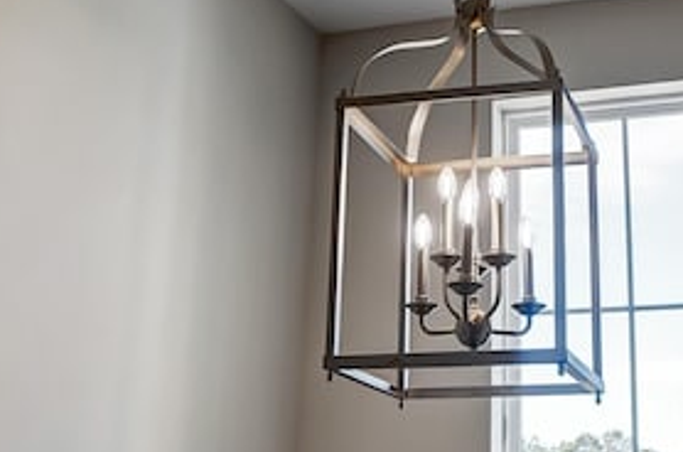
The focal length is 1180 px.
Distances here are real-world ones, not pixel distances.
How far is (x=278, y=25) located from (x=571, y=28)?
2.92 ft

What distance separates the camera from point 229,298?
10.7 feet

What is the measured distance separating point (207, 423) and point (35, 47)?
1085 mm

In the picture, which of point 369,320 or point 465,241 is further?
point 369,320

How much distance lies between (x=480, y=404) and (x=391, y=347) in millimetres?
316

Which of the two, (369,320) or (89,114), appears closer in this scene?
(89,114)

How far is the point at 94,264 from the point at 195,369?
492mm

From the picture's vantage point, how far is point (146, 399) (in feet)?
9.41

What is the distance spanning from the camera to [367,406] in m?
3.50

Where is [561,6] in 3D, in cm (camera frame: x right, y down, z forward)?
(67, -68, 357)

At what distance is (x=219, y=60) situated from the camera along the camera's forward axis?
129 inches

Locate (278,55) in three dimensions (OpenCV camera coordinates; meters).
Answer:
(-0.19, -0.52, 3.61)

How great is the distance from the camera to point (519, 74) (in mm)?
3568

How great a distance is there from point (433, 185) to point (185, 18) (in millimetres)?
816

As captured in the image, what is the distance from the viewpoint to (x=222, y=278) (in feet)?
10.6

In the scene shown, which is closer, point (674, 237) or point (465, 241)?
point (465, 241)

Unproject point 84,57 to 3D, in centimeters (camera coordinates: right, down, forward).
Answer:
(-57, -38, 272)

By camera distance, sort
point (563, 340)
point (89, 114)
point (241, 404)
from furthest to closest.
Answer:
point (241, 404)
point (89, 114)
point (563, 340)

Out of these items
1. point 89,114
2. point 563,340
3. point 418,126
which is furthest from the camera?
point 89,114

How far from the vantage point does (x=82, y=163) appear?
2.70 m

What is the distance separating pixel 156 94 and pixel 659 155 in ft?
4.78

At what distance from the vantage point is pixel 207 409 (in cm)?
312

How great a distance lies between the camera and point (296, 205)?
3.64 m
